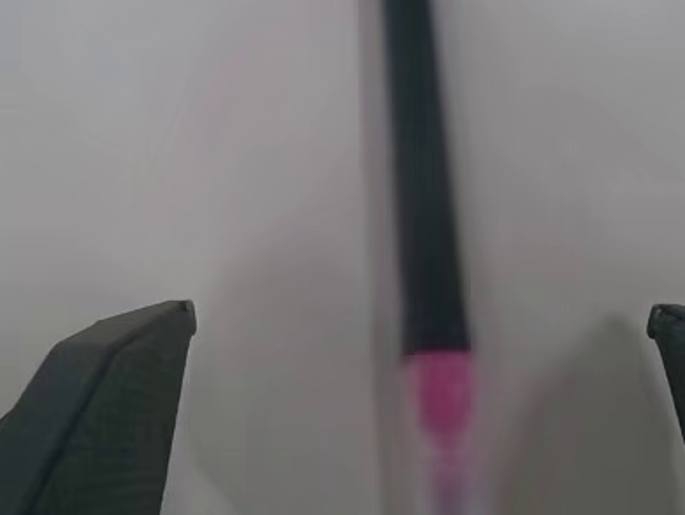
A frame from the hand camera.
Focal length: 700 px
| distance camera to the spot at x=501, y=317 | 10.7 cm. |
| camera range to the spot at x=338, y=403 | 10.5 cm. |
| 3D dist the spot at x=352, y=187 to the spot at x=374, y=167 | 0.5 cm. |
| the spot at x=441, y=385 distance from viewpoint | 10.4 cm. |
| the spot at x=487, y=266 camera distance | 11.0 cm. |
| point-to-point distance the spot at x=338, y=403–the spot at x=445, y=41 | 6.4 cm. |
